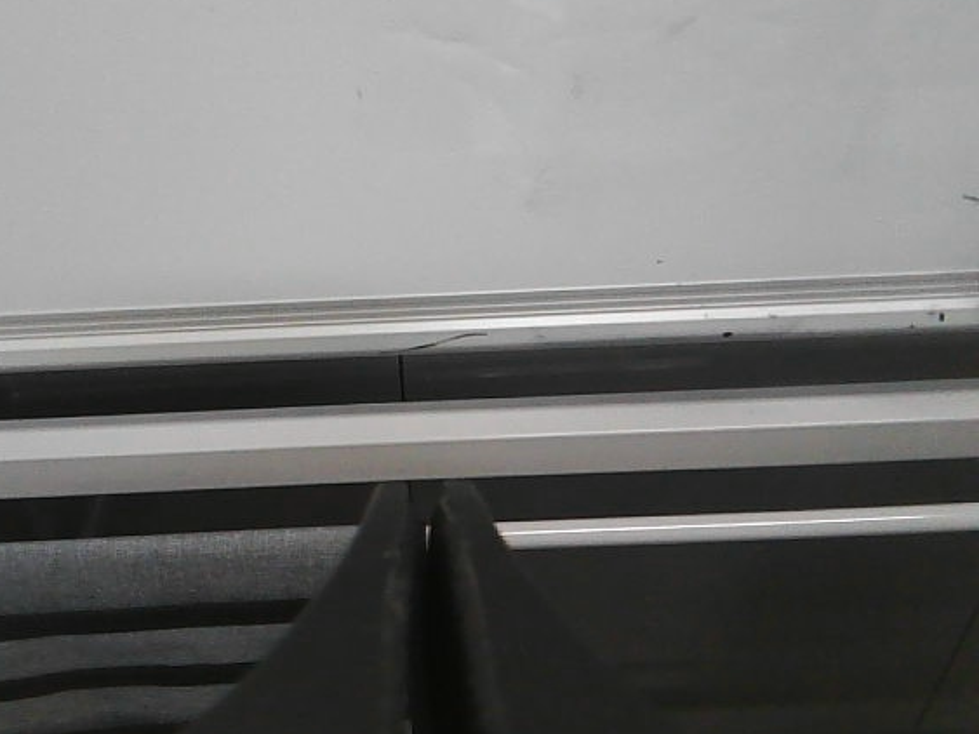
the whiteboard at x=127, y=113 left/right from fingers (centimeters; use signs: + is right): -7.6
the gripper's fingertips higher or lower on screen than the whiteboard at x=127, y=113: lower
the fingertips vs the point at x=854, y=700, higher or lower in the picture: higher
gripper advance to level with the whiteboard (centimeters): 13.4
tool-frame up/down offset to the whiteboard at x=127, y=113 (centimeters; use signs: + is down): -3.8
